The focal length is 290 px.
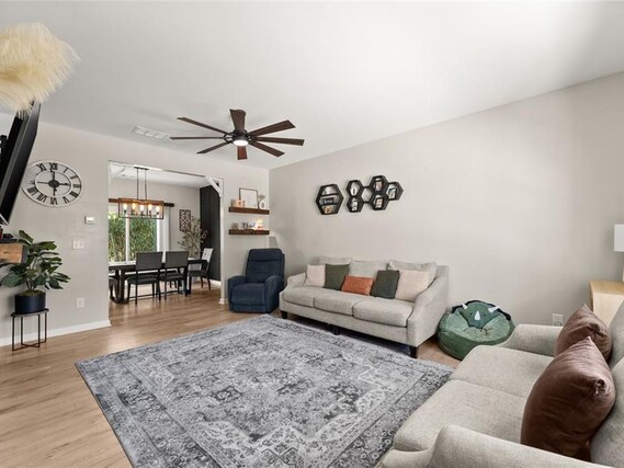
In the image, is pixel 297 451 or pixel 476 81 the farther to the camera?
pixel 476 81

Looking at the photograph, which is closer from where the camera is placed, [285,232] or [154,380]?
[154,380]

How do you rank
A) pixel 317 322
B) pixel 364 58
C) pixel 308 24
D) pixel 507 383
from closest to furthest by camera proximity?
pixel 507 383 < pixel 308 24 < pixel 364 58 < pixel 317 322

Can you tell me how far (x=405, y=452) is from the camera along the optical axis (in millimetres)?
1082

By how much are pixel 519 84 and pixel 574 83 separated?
518 millimetres

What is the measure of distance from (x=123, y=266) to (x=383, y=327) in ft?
16.1

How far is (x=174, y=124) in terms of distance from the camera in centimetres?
360

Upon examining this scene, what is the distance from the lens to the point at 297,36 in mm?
2078

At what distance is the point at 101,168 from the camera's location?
4016 mm

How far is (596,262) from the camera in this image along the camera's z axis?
2681mm

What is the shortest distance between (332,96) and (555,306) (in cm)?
307

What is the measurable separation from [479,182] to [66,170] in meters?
5.05

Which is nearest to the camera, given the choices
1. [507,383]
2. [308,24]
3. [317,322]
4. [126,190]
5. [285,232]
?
[507,383]

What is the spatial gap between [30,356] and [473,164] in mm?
5151

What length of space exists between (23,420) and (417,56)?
3.81 m

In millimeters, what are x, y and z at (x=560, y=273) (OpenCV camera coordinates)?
(2468, 393, 2845)

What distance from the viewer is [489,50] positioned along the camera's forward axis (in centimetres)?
222

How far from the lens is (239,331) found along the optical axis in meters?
3.58

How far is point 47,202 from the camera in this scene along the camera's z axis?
364 cm

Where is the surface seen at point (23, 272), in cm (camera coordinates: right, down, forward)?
(-304, 41, 315)

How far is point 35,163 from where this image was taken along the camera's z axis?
3.56m

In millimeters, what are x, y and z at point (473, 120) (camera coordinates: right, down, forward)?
(1886, -1329, 3379)

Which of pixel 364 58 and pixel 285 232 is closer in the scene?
pixel 364 58
